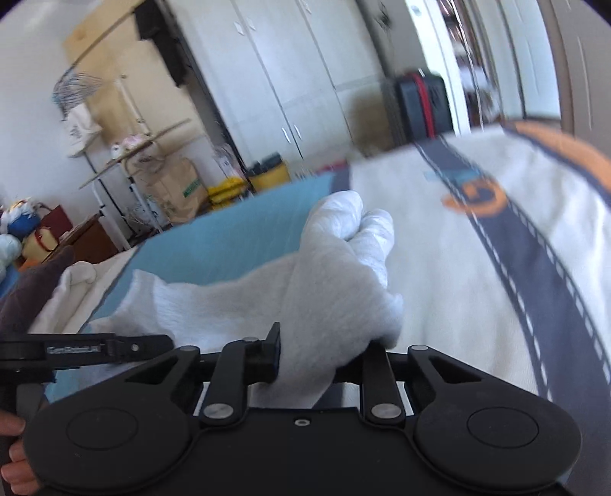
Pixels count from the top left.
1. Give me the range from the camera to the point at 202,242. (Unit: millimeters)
447 millimeters
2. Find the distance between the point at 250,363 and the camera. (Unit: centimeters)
9 centimeters
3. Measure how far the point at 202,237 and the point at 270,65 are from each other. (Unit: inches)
60 inches
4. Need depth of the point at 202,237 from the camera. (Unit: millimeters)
461 millimeters
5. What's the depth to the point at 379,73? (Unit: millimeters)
1488 millimeters
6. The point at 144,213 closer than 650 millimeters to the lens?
no
